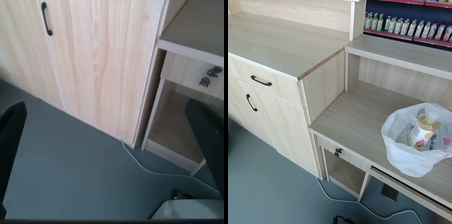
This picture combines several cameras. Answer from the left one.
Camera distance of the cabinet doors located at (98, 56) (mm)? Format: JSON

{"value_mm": 661}

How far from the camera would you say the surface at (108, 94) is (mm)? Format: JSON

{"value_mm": 773}

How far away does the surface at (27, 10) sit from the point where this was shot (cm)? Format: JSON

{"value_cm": 66.1}

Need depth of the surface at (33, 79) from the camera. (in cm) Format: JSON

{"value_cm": 95.2}

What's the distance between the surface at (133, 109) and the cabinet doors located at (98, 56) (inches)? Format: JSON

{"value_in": 9.0}

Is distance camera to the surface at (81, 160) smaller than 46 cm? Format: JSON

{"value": false}

